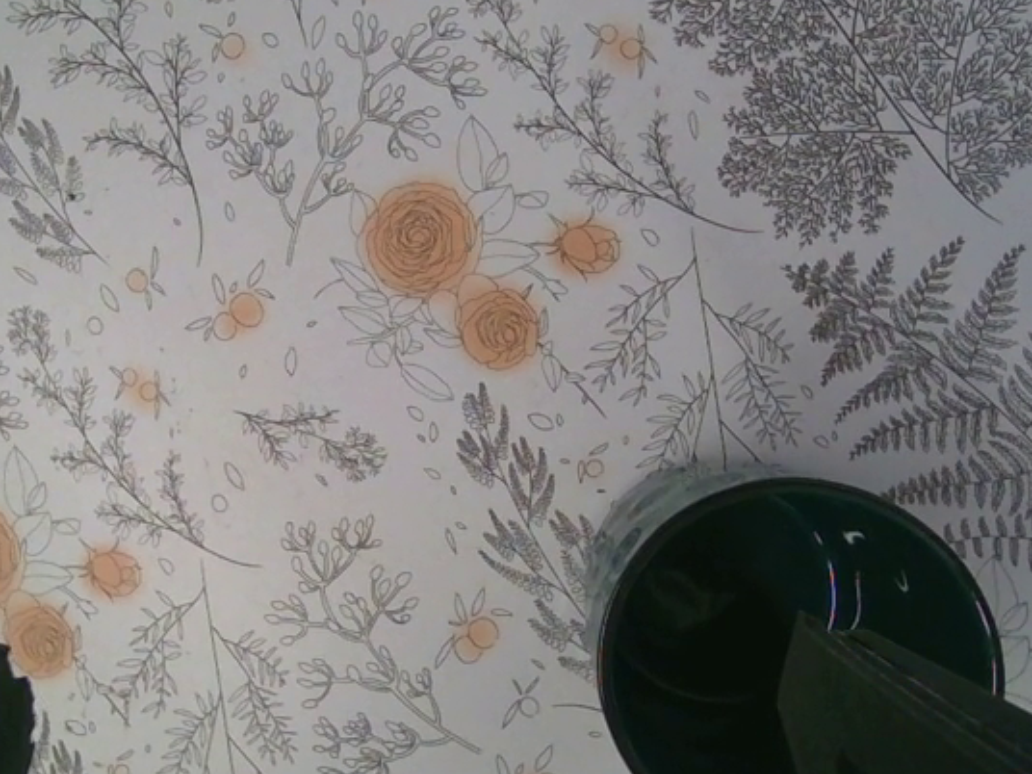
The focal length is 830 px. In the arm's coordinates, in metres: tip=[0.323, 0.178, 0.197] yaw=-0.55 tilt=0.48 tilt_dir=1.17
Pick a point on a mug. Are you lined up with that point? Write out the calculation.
Mug: pixel (740, 547)
Spot straight below the gripper: (475, 504)
Offset right in the picture ≈ 0.086 m
Offset up in the picture ≈ -0.013 m
Picture right, in the arm's axes = (cos(yaw), sin(yaw)) = (cos(-0.55), sin(-0.55)) = (0.853, -0.523)
Picture up, in the arm's axes = (-sin(yaw), cos(yaw)) = (0.523, 0.853)
Move = offset right × picture right + offset up × picture up = 0.086 × (0.853, -0.523) + (-0.013) × (0.523, 0.853) = (0.067, -0.056) m
Goal = tip + move = (0.323, 0.178) + (0.067, -0.056) = (0.390, 0.122) m
Length of the move = √(0.067² + (-0.056)²) = 0.087 m
Lined up (within 0.02 m)? 0.087 ≥ 0.02, so no
